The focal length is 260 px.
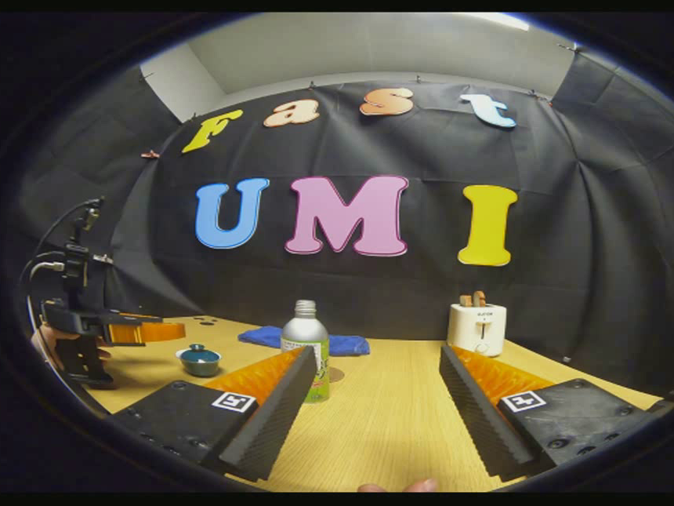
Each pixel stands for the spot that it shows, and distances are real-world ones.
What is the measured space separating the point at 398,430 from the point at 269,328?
22.60 inches

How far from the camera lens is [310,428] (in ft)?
0.737

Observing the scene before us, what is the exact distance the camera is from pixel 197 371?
310 millimetres

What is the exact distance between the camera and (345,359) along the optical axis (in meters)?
0.528

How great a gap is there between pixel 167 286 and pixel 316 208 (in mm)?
632

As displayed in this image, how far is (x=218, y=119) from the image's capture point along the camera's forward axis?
0.827 m

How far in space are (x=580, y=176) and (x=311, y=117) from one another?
1.055 metres

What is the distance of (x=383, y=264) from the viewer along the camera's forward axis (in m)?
0.710

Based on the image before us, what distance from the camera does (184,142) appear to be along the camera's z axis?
2.760 feet

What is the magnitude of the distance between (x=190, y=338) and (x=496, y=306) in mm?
833

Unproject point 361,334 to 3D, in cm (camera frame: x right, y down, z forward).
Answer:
(7.0, 28.6, 72.8)

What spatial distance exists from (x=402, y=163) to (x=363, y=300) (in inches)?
19.44

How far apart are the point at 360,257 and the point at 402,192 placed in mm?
253

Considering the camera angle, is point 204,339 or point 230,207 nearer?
point 204,339

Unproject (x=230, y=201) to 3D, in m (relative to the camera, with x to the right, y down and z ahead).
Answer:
(-0.372, -0.200, 0.791)

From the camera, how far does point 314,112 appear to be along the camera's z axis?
0.790 metres

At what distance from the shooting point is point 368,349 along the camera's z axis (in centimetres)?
59.8

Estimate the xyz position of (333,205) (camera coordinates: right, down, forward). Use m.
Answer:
(-0.013, -0.163, 0.740)

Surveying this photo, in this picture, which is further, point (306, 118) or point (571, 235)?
point (306, 118)

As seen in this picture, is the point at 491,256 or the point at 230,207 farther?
the point at 230,207

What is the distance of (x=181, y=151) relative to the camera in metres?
0.836
